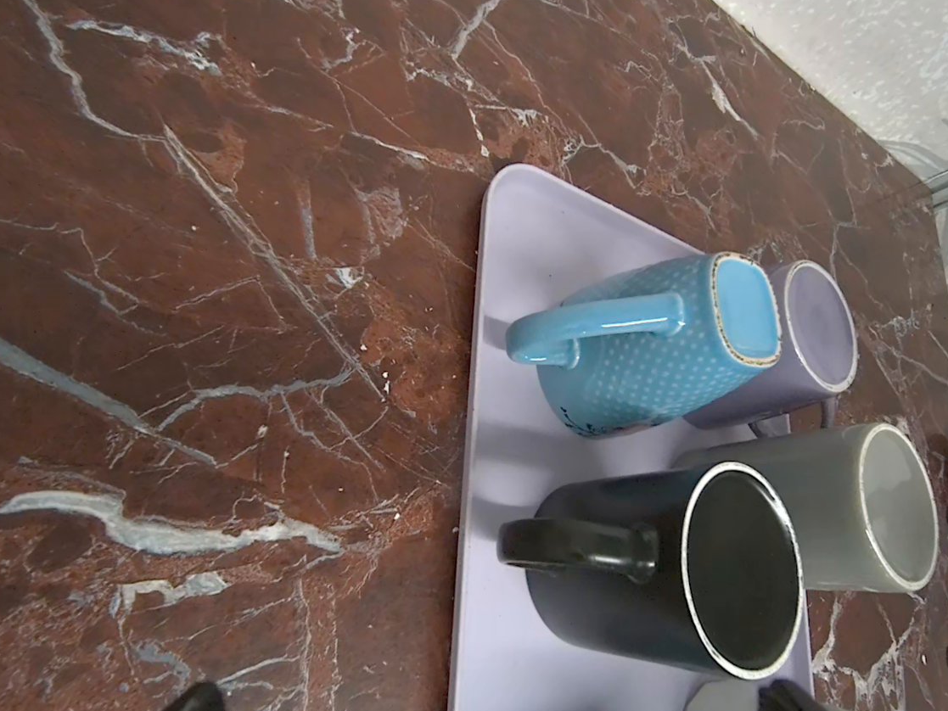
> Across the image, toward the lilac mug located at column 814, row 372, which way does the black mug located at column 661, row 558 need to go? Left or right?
Right.
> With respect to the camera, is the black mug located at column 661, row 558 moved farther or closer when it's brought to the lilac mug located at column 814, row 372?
Farther.
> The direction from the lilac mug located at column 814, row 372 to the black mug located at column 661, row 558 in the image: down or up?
Down.
